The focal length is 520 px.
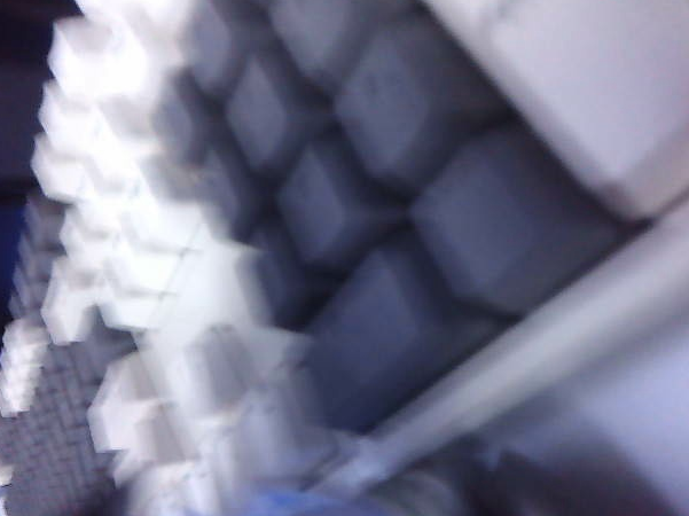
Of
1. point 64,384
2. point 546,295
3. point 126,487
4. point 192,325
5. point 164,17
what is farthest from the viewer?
point 64,384

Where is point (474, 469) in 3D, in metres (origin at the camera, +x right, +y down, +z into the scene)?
(0.025, 0.042, 0.103)

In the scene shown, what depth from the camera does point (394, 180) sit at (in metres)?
0.071

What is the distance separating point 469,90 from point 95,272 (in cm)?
13.0

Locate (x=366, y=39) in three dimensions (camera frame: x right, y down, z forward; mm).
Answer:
(3, -30, 73)

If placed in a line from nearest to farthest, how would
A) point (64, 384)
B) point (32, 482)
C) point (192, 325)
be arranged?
point (192, 325), point (64, 384), point (32, 482)

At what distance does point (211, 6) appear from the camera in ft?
0.300

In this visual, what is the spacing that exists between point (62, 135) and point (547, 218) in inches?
5.38

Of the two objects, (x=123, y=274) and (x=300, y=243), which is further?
(x=123, y=274)

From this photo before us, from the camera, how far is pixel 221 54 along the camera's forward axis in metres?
0.091

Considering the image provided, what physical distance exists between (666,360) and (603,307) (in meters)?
0.033

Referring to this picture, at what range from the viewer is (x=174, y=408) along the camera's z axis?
0.145 meters

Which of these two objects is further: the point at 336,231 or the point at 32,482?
the point at 32,482

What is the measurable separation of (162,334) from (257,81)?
0.083 metres

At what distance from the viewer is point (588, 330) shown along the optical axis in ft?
0.207

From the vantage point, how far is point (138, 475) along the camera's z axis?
0.530 feet

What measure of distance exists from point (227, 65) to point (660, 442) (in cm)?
9.6

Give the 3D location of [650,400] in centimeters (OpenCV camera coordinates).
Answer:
(5.0, 2.3, 8.6)

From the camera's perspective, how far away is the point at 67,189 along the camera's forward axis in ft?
0.517

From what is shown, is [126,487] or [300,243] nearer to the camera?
[300,243]

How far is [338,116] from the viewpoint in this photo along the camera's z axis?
0.256 feet

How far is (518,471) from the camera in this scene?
9.6 centimetres
